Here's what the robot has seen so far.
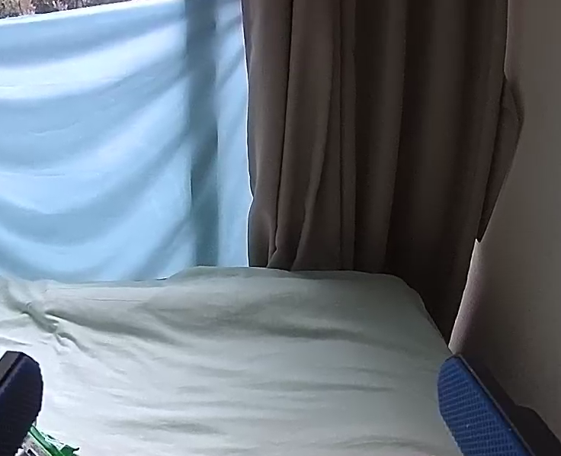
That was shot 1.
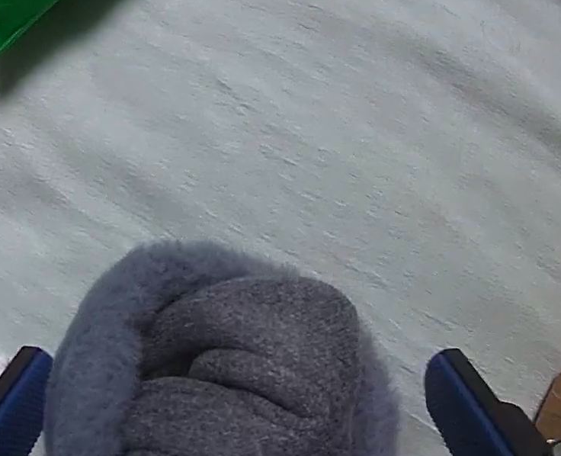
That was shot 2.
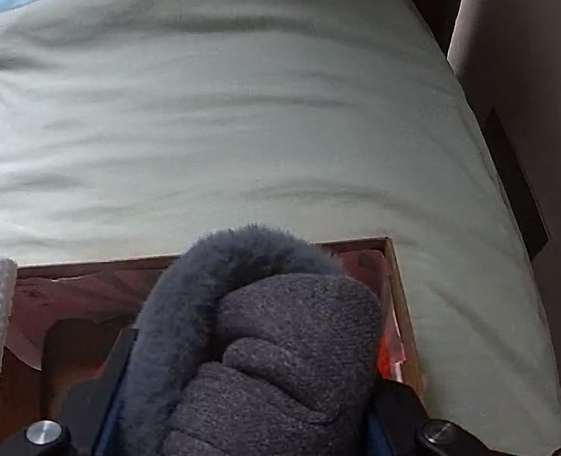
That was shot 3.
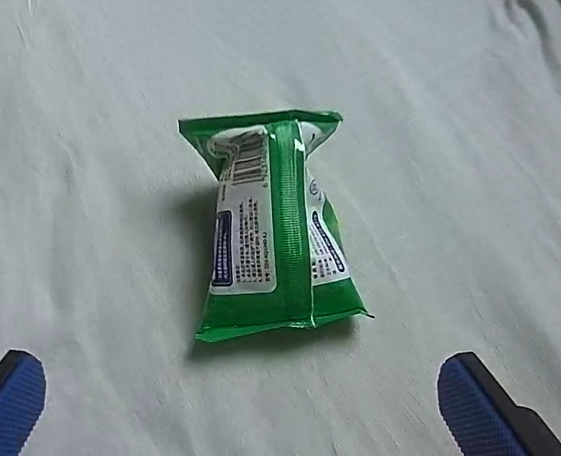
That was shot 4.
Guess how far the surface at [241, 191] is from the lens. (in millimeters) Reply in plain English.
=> In camera coordinates, the surface at [241, 191] has a depth of 193 mm.
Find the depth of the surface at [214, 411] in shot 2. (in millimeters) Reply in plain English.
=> Relative to the camera, the surface at [214, 411] in shot 2 sits at a depth of 75 mm.
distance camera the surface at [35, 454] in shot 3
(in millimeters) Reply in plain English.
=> The distance between the lens and the surface at [35, 454] in shot 3 is 66 mm.
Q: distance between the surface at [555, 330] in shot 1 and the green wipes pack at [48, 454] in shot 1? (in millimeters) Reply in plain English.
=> The 3D distance between the surface at [555, 330] in shot 1 and the green wipes pack at [48, 454] in shot 1 comes to 876 mm.
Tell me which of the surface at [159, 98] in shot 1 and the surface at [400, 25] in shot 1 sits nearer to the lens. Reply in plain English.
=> Between the surface at [400, 25] in shot 1 and the surface at [159, 98] in shot 1, the nearer to the camera turns out to be the surface at [400, 25] in shot 1.
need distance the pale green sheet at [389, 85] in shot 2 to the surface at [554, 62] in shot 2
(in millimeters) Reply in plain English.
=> The distance of the pale green sheet at [389, 85] in shot 2 from the surface at [554, 62] in shot 2 is about 74 mm.
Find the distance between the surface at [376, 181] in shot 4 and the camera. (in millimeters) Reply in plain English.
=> The surface at [376, 181] in shot 4 has a depth from the camera of 242 mm.
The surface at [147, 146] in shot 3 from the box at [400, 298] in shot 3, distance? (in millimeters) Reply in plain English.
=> distance from the surface at [147, 146] in shot 3 to the box at [400, 298] in shot 3 is roughly 322 mm
